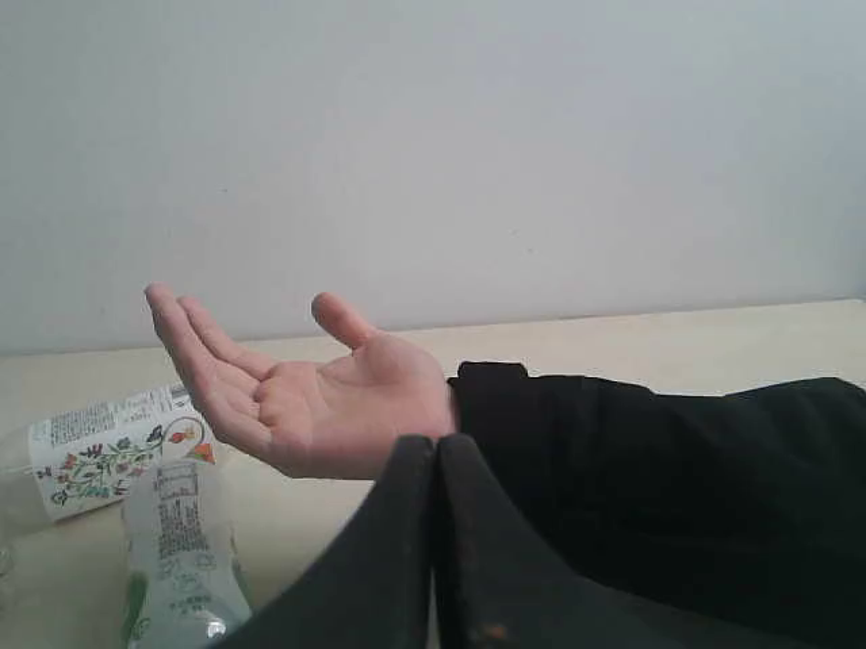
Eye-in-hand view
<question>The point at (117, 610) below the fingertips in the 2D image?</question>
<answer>yes</answer>
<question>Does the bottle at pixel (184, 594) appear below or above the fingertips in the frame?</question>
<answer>below</answer>
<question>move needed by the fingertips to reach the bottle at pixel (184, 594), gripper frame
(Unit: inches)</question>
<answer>4.4 inches to the left, 6.5 inches down, 5.6 inches forward</answer>
